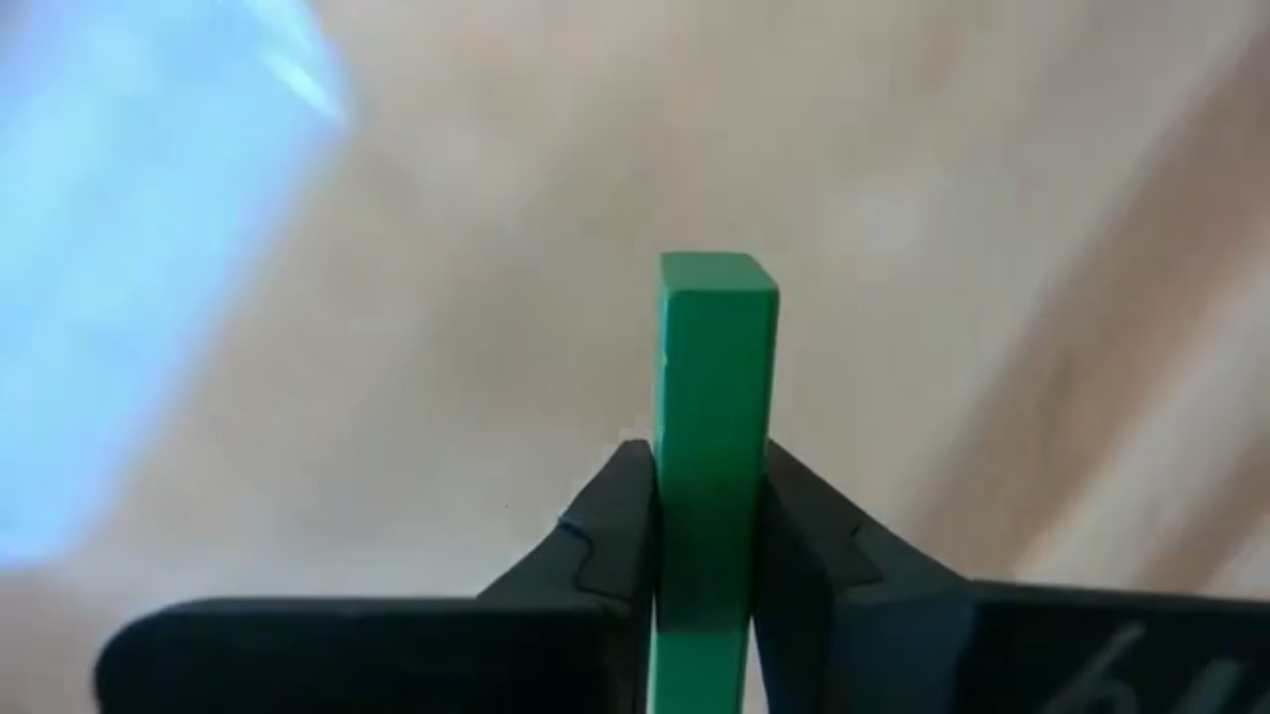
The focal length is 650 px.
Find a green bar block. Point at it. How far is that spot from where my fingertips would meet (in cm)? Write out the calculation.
Where the fingertips would meet: at (698, 475), depth ≈ 11.0 cm
Green bar block: at (717, 397), depth ≈ 8.1 cm
Ahead = object depth - fingertip depth = 8.1 - 11.0 = -2.9 cm
Right of the fingertips ≈ 0.0 cm
Down from the fingertips ≈ -1.5 cm
Straight-line distance = sqrt(ahead^2 + right^2 + down^2) = sqrt((-2.9)^2 + 0.0^2 + (-1.5)^2) = 3.3 cm
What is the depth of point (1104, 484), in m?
0.186
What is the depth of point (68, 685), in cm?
19.4
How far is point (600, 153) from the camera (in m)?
0.190
